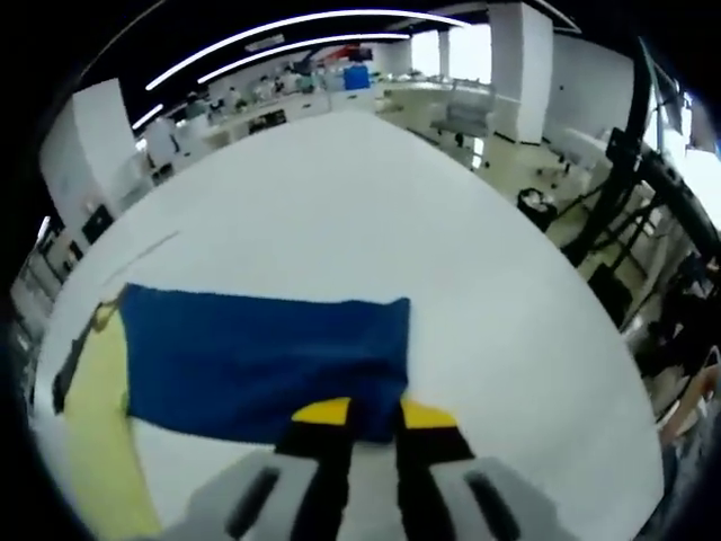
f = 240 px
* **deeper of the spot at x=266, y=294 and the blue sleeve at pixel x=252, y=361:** the spot at x=266, y=294
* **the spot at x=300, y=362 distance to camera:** 14.2cm
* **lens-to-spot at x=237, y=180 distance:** 37.4cm
